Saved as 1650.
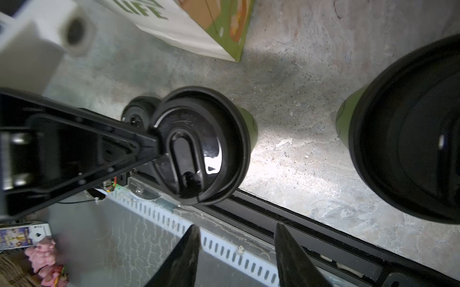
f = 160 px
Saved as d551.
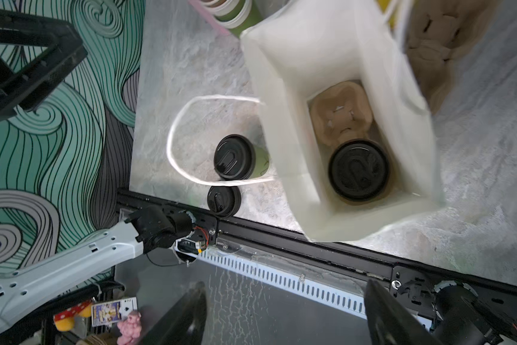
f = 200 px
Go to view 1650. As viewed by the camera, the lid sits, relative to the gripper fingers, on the right.
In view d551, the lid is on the right.
